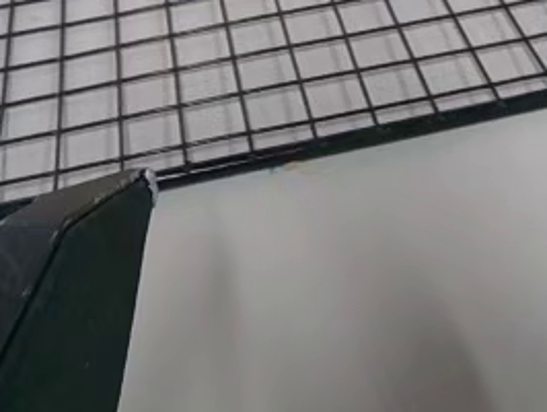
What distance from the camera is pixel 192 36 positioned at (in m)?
0.194

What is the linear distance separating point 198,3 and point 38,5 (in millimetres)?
43

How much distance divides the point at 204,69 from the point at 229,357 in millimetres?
73

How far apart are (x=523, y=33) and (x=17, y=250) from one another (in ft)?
0.440

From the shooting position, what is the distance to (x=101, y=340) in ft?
0.291

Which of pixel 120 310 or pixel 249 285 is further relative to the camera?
pixel 249 285

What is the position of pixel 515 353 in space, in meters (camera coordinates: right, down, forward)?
(0.039, 0.024, 0.130)

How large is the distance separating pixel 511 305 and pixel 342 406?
3.3 cm

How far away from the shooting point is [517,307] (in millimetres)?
135

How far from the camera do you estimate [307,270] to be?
14.7 cm

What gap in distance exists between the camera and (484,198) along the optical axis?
0.150m

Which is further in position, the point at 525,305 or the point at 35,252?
the point at 525,305

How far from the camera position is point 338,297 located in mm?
142

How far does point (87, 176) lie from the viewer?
0.555 ft

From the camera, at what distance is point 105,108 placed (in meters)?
0.182

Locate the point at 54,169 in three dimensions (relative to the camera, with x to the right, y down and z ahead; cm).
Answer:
(-4.4, -0.8, 17.1)

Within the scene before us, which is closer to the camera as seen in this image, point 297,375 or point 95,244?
point 95,244

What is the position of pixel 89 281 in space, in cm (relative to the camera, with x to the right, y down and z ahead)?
(-1.8, 0.8, 8.5)

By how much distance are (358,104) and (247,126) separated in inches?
0.94

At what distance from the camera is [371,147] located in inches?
6.41
